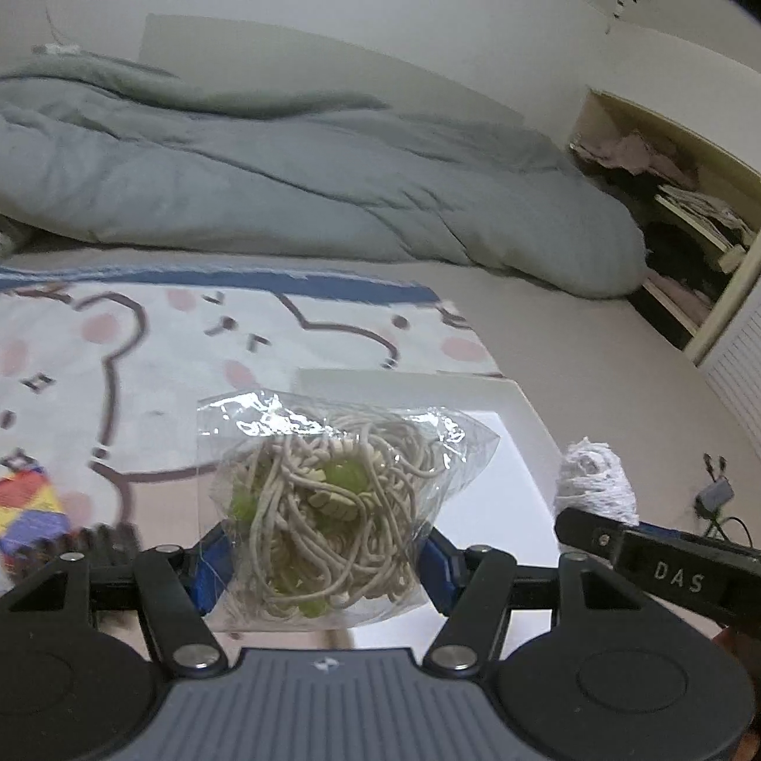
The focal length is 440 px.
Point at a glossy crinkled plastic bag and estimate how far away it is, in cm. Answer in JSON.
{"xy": [327, 497], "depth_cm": 12.8}
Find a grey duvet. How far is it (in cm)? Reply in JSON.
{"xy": [93, 149], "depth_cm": 52.3}
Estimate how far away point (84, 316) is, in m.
0.434
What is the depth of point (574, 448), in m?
0.200
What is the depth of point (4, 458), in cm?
31.4
